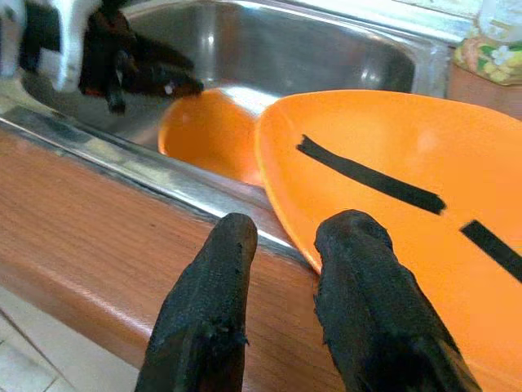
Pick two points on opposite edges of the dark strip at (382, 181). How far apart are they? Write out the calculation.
Actual span ≈ 9.3 cm
Opposite edges: (299, 144), (443, 209)
Span in the image = √((443 − 299)² + (209 − 144)²) = 158 px
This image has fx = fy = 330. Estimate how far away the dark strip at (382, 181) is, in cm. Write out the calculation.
Depth = focal length × actual span / span in the image = 330 × 9.3 / 158 = 19.4 cm
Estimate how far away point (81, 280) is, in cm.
14.6
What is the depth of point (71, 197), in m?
0.179
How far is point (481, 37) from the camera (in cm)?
36.8
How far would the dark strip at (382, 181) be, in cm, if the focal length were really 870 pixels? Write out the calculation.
Depth = focal length × actual span / span in the image = 870 × 9.3 / 158 = 51.2 cm
